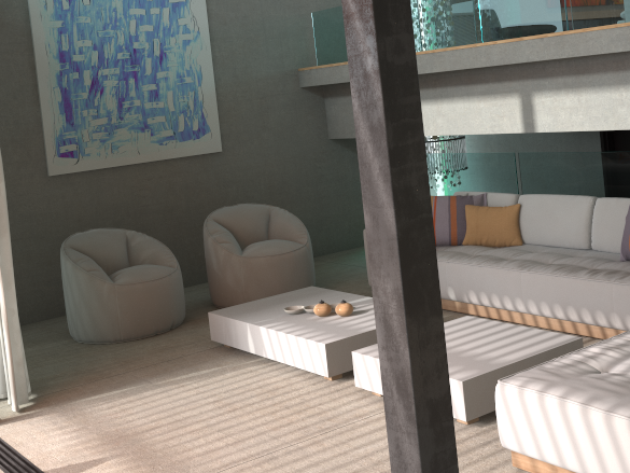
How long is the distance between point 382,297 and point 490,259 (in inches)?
178

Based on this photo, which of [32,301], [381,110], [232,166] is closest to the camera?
[381,110]

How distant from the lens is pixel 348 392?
5.58 meters

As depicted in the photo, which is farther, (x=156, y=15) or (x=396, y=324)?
(x=156, y=15)

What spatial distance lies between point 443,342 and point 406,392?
154 mm

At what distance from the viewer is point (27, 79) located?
321 inches

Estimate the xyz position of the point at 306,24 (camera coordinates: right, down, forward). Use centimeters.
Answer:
(-9, -221, 975)

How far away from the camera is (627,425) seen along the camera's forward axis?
3.67m

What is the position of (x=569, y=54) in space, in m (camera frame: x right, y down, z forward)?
(1.86, -1.33, 6.84)

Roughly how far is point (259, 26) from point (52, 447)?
17.5ft

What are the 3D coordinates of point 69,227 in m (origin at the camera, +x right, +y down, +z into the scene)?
(-2.16, -0.08, 8.49)

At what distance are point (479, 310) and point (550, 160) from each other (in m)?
2.01

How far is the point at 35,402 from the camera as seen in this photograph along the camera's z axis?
6085 mm

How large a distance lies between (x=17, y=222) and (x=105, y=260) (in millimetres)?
1077

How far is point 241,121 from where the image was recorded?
9.39m

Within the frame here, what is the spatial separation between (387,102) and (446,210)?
535 cm

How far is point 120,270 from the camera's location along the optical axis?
7.52 m

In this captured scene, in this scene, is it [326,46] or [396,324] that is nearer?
[396,324]

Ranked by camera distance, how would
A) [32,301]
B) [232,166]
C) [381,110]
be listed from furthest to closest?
[232,166]
[32,301]
[381,110]

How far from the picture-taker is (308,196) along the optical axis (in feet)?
32.5

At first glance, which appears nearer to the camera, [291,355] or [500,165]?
[291,355]

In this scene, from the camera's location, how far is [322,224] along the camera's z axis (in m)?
10.0

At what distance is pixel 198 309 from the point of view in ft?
26.8
